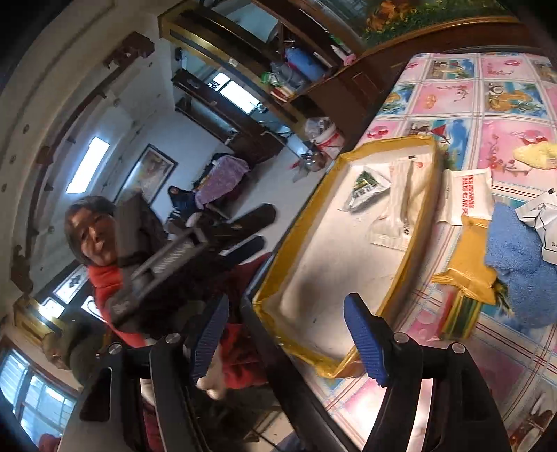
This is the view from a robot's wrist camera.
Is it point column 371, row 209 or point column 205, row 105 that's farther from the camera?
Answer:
point column 205, row 105
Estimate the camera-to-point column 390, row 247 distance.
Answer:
about 22.2 centimetres
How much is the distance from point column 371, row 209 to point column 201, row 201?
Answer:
about 350.4 centimetres
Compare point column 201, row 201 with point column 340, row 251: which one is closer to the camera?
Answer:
point column 340, row 251
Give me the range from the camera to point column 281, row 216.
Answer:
about 231.8 centimetres
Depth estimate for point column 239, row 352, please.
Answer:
about 49.6 centimetres
